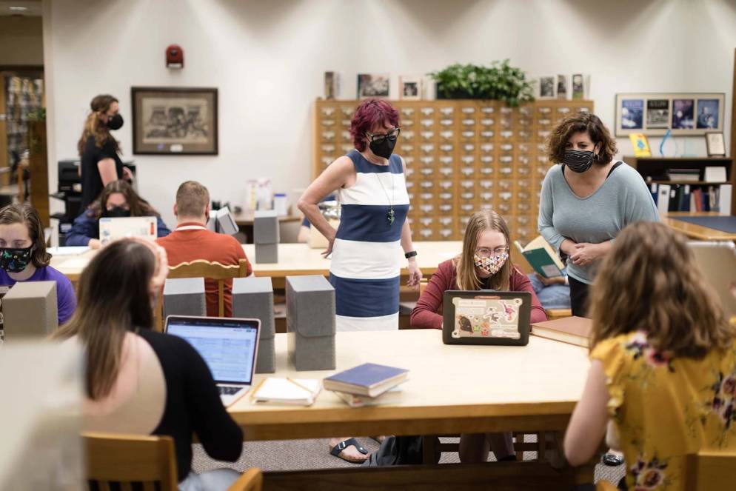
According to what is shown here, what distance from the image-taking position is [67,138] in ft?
26.0

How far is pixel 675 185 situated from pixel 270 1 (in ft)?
15.1

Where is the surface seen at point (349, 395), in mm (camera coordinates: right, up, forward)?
(-52, -414, 2219)

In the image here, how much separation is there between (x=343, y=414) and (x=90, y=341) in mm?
698

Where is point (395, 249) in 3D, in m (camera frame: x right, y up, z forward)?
(0.12, -0.02, 3.53)

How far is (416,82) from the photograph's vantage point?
792 cm

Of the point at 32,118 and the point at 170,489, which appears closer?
the point at 170,489

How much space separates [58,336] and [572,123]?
89.6 inches

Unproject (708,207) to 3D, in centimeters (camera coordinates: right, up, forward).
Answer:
(363, 40, 856)

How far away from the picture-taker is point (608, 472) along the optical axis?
11.8 ft

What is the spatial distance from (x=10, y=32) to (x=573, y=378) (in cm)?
1156

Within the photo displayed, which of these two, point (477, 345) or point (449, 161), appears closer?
point (477, 345)

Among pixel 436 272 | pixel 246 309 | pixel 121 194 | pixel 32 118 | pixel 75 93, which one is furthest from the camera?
pixel 32 118

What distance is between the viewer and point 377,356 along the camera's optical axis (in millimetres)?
2658

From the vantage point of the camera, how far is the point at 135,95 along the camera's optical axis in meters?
7.89

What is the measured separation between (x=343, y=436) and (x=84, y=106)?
6.55 metres

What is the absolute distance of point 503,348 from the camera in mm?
2752

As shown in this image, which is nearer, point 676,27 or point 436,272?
point 436,272

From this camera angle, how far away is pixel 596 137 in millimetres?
3367

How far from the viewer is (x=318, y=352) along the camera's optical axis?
251 centimetres

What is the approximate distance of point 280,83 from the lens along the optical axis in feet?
26.5

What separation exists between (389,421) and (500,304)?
0.74 m

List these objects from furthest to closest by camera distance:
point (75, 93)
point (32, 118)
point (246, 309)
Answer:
point (32, 118), point (75, 93), point (246, 309)
